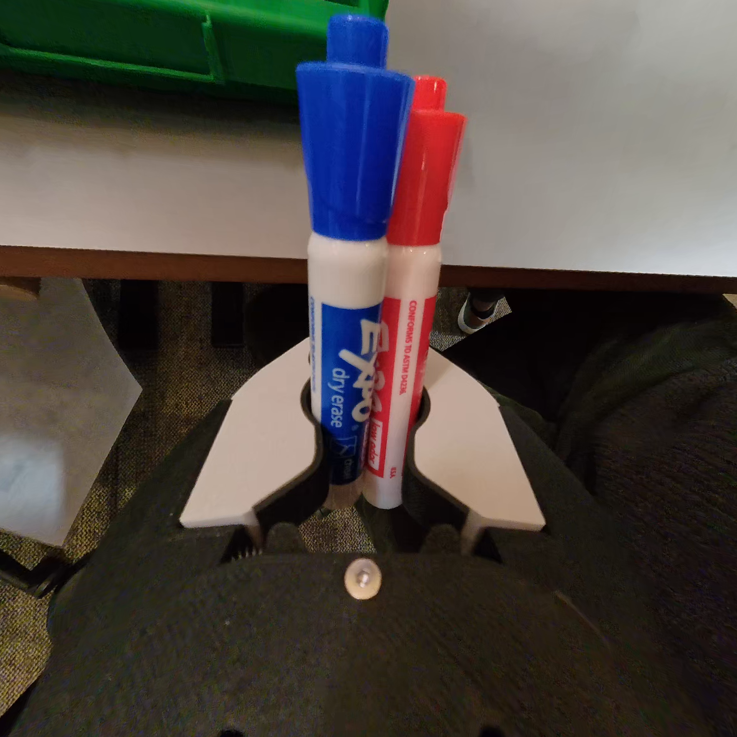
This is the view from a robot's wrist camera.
### Pixel (193,114) is how far from the camera (inches)? A rough figure will do. Leave out the unit.
6

### How far away from the viewer does pixel (231,27) sit (inches)? A rough figure will do. Leave out the unit.
5

### Find the distance between pixel (263,458) and the camera. Give it in inches. A rough figure will do. Leave out the unit.
3

### Estimate how far from the lens pixel (519,140) is. Give it in inches. A rough figure will do. Leave out the unit.
8

### Give an estimate of the distance between pixel (519,140) and pixel (174,30). Give it in inches. A rough figure will do. Leave out the unit.
8

